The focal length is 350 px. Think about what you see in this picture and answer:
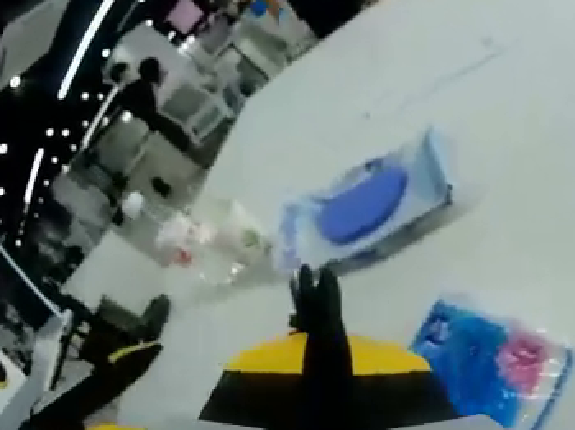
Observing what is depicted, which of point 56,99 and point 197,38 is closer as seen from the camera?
point 197,38

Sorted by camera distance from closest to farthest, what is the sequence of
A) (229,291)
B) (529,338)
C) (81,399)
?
(529,338), (81,399), (229,291)

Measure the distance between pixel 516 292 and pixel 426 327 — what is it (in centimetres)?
6.6

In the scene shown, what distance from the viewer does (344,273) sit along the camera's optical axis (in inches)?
12.63

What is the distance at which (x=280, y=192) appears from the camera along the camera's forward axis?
0.526 metres

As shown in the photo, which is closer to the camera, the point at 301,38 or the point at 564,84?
the point at 564,84

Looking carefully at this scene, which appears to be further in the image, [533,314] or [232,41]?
[232,41]

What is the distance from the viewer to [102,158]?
15.339ft

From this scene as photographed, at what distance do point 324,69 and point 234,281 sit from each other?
0.536 metres

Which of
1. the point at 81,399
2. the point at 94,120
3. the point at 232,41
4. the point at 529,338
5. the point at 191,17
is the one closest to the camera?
the point at 529,338

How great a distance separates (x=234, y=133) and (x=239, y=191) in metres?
0.400

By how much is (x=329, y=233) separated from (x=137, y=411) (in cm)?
42.9

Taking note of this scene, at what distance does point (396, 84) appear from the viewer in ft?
1.503

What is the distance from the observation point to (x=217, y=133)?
115.82 inches

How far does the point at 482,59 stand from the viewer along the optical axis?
13.33 inches

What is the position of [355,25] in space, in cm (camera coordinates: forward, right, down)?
(81.3, 17.2, -50.2)

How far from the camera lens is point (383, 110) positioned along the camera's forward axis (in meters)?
0.441

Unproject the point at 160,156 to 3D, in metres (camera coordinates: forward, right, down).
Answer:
(4.575, -1.781, -0.776)

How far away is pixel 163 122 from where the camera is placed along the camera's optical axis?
319.3 cm

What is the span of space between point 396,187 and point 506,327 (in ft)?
0.570

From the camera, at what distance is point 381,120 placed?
1.406 ft

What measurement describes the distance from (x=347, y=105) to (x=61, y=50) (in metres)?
4.592

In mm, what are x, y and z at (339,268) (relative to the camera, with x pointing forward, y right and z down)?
(331, 49, 52)
